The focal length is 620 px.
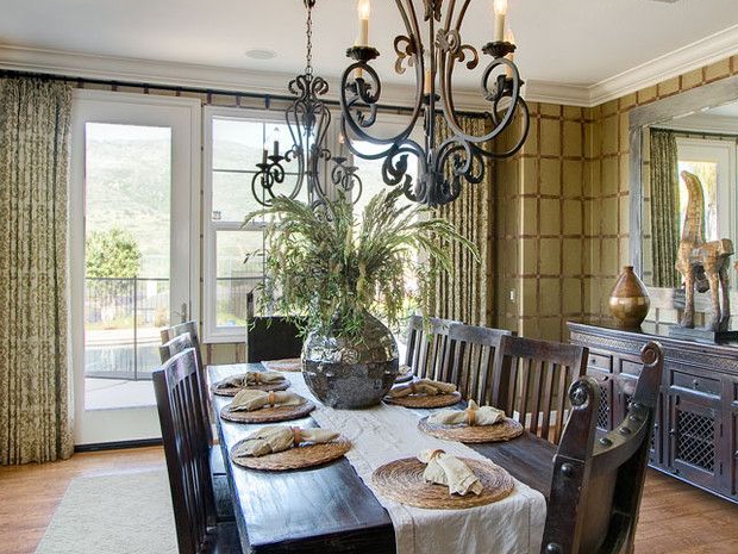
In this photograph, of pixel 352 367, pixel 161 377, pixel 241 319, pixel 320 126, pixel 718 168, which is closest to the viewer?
pixel 161 377

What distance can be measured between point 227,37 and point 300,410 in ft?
8.33

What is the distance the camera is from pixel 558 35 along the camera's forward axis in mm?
3678

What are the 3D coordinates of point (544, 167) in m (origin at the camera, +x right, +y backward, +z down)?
(1.40, -4.91, -0.88)

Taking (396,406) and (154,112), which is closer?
(396,406)

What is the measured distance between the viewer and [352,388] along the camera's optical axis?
7.15ft

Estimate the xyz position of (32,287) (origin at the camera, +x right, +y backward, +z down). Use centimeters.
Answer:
(-219, -401, 7)

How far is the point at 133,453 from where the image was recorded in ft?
14.1

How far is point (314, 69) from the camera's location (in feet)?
14.5

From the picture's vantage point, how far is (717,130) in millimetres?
3838

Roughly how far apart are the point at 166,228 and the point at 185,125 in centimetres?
76

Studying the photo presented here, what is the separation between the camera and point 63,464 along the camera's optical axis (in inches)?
159

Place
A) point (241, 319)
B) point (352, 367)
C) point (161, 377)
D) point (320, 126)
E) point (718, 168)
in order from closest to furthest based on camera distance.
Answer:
point (161, 377) < point (352, 367) < point (320, 126) < point (718, 168) < point (241, 319)

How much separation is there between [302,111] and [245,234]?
1.62 m

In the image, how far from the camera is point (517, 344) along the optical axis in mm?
2401

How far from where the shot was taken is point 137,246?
436cm

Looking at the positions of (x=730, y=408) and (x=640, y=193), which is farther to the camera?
(x=640, y=193)

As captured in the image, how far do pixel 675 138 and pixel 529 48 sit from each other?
1.19 meters

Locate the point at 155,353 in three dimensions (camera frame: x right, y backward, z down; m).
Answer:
(-1.55, -4.47, 0.55)

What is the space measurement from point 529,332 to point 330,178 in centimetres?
198

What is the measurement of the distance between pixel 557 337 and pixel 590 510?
13.3 ft

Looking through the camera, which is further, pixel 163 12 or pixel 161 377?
pixel 163 12

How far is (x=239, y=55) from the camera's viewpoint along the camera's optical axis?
4.08m
